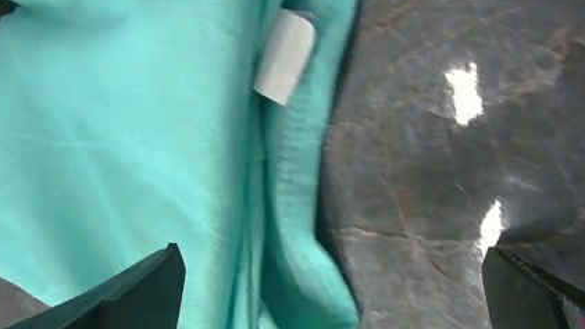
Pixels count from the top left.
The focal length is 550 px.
Compute the distance along the gripper's forward axis from the finger tips to the white label. I need it in centimeters.
Answer:
5.2 centimeters
For the white label, what's the left/right correction for the gripper? I need it in centimeters.
Answer:
1.3 centimeters to the left
